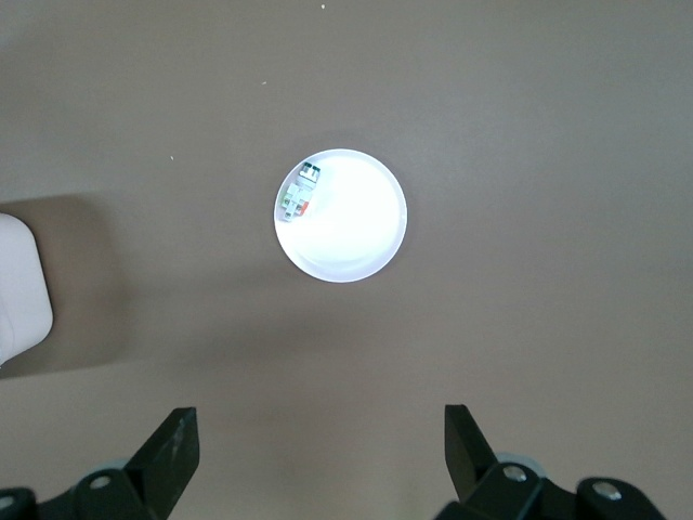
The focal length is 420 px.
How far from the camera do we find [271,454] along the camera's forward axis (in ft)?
2.127

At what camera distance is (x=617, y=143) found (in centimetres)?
58.0

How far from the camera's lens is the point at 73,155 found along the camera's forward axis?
594 millimetres

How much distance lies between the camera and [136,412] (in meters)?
0.642

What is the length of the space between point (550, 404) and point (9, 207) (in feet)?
2.802

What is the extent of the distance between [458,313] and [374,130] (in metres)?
0.289

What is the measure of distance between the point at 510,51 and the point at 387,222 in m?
0.286

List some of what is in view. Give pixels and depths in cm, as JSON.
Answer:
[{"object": "pink plate", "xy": [357, 233], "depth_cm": 59.9}]

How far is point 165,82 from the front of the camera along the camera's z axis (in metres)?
0.579

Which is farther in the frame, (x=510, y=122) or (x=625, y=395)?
(x=625, y=395)

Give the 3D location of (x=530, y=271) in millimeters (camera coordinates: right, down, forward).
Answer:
(262, 14, 605)

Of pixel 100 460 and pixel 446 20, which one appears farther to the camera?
pixel 100 460

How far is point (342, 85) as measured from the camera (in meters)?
0.576

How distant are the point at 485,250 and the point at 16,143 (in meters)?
0.688

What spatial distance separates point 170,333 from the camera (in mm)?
625

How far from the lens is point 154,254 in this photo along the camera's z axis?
2.002 feet

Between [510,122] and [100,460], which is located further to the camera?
[100,460]

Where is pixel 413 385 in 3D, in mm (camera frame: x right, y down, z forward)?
(96, 186, 630)
